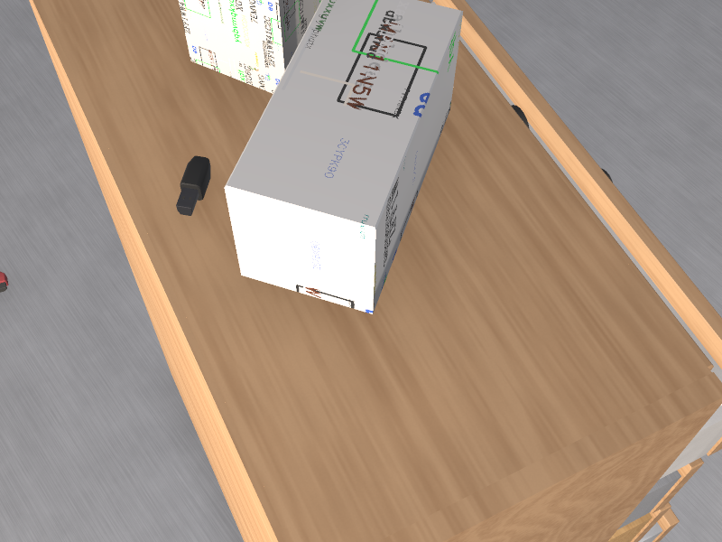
**Question:** Straight-line distance, the box @ (345, 148) to the plug @ (193, 184) in inches? Use a full sentence.
**Answer:** The actual distance between the box @ (345, 148) and the plug @ (193, 184) is close to 4.0 inches.

**Question:** Straight-line distance, the point at (354, 19) to the point at (485, 139) in inches? Use a full sentence.
**Answer:** The actual distance between the point at (354, 19) and the point at (485, 139) is close to 4.0 inches.

**Question:** Straight-line distance, the point at (1, 272) to the point at (291, 286) in inches? Use a full sentence.
**Answer:** The actual distance between the point at (1, 272) and the point at (291, 286) is close to 32.6 inches.

**Question:** Straight-line distance, the point at (445, 191) to the point at (170, 223) in inches? Use a full sentence.
**Answer:** The actual distance between the point at (445, 191) and the point at (170, 223) is close to 5.6 inches.

**Question:** what depth is the point at (445, 191) at
I need it in inches. Use a full sentence.
**Answer:** Along the camera's viewing axis, the point at (445, 191) is 18.9 inches out.

